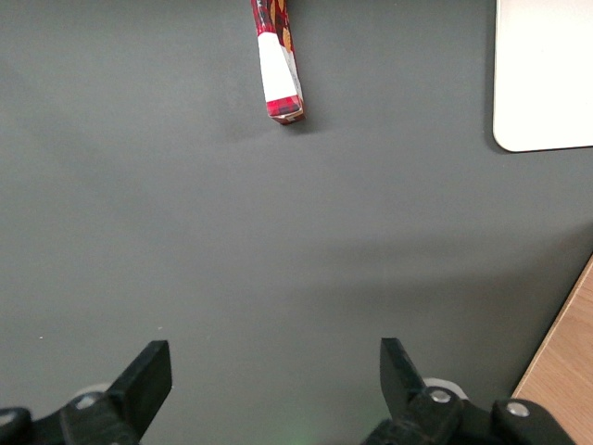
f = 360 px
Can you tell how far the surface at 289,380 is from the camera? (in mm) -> Depth: 623 millimeters.
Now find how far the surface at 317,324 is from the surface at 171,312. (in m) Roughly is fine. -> Around 0.24 meters.
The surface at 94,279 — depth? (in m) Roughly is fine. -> Depth: 0.59 meters.
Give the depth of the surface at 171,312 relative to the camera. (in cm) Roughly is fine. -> Roughly 60 centimeters from the viewpoint.
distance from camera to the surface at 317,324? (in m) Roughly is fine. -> About 0.60 meters.
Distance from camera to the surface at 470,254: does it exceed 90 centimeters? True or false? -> false
